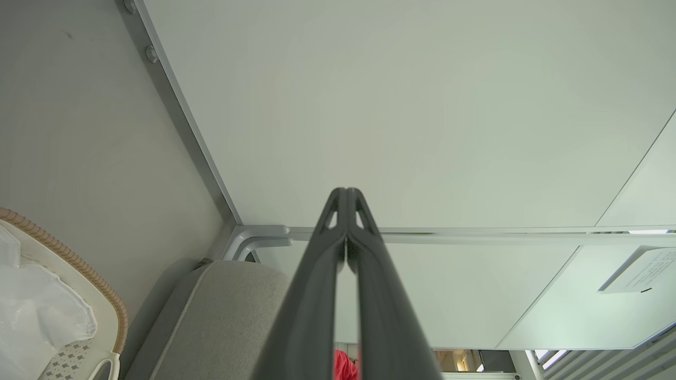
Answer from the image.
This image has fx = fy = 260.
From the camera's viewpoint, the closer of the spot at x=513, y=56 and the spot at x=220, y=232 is the spot at x=513, y=56.
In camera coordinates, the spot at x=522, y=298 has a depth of 103 cm.
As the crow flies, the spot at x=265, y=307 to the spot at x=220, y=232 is 42 cm.
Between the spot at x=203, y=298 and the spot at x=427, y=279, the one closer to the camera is the spot at x=203, y=298.
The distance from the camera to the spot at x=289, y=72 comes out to 54 cm.
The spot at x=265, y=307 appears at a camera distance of 55 cm.
